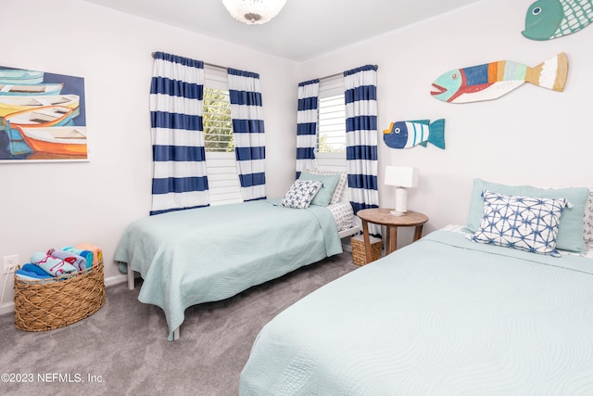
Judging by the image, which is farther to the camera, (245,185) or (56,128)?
(245,185)

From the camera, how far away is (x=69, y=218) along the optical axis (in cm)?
242

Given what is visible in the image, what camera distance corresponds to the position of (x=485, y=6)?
2379 millimetres

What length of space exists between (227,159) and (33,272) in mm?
1928

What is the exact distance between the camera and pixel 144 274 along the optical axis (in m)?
2.24

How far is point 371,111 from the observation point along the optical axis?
3.12m

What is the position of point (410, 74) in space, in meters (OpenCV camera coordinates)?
(1.11, -1.20, 2.88)

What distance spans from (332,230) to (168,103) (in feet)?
6.56

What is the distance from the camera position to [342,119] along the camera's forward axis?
3.54 meters

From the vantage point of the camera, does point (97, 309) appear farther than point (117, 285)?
No

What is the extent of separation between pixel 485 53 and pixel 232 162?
2604 millimetres

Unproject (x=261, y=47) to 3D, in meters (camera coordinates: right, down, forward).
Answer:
(-0.40, -1.74, 3.43)

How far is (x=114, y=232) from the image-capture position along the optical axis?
2.67 m

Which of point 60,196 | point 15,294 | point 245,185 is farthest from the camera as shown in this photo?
point 245,185

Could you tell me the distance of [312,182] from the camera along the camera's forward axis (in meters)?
3.25

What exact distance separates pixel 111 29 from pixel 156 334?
8.16 feet

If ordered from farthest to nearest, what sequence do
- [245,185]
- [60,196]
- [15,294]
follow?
[245,185] → [60,196] → [15,294]

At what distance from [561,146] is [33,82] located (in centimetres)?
386

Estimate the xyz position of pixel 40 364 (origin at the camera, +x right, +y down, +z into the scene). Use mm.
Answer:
(-1444, 935, 1666)

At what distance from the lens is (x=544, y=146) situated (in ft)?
7.13

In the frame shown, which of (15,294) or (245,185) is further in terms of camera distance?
(245,185)

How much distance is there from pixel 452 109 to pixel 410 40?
831 millimetres

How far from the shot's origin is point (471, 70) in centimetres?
247
